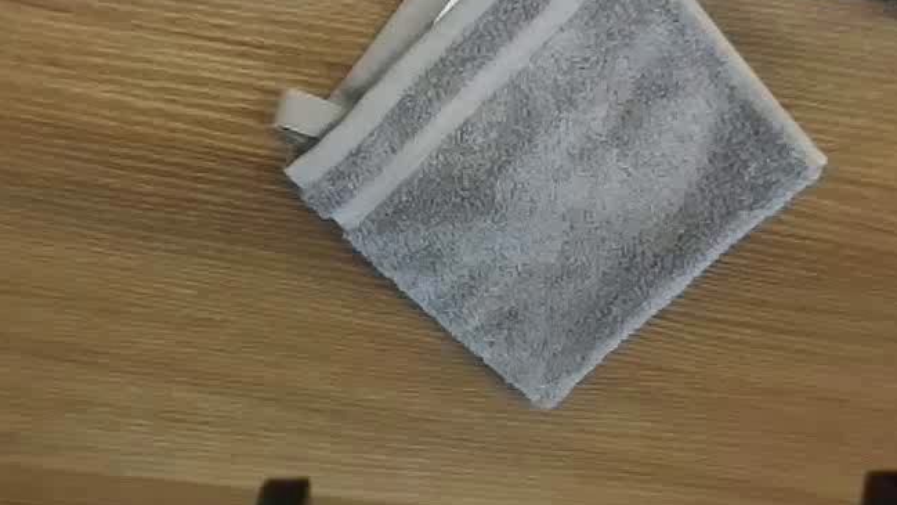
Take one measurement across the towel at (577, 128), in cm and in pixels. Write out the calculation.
Actual span ≈ 16.8 cm
Endpoints: (395, 286), (707, 16)
Span in the image = √((707 − 395)² + (286 − 16)²) = 413 px
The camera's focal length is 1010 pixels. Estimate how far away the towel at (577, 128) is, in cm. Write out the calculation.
Depth = focal length × actual span / span in the image = 1010 × 16.8 / 413 = 41.1 cm
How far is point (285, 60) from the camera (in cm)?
42.0
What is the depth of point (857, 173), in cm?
45.5
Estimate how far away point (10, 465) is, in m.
0.494
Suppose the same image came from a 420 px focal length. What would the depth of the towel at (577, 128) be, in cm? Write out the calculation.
Depth = focal length × actual span / span in the image = 420 × 16.8 / 413 = 17.1 cm
